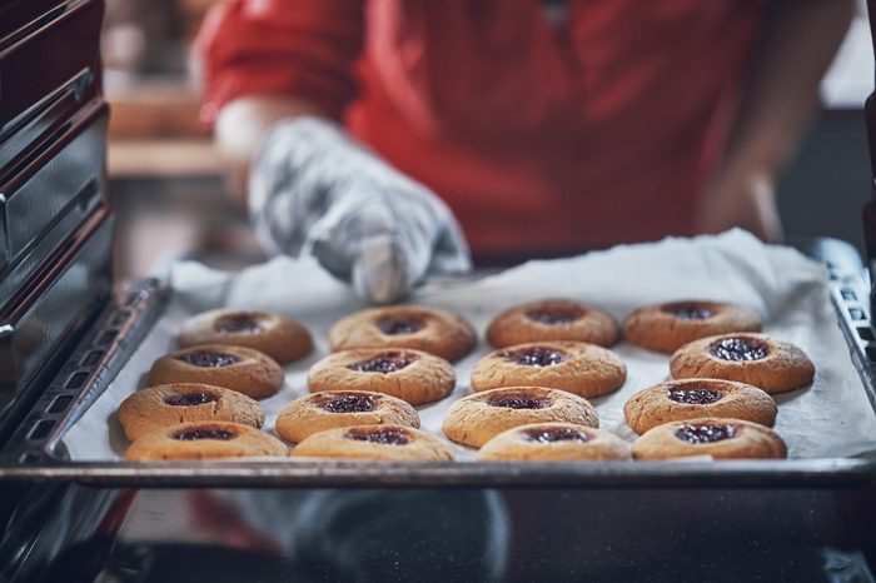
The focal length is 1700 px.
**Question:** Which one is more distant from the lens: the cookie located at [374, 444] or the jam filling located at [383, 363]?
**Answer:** The jam filling.

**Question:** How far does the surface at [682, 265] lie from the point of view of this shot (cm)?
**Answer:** 111.5 cm.

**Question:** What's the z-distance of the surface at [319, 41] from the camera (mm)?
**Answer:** 1288 mm.

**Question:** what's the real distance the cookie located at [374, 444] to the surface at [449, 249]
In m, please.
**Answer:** 0.310 m.

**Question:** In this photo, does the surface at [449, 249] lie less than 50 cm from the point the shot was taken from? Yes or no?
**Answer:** No.

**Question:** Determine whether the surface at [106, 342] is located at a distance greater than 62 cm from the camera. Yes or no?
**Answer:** Yes.

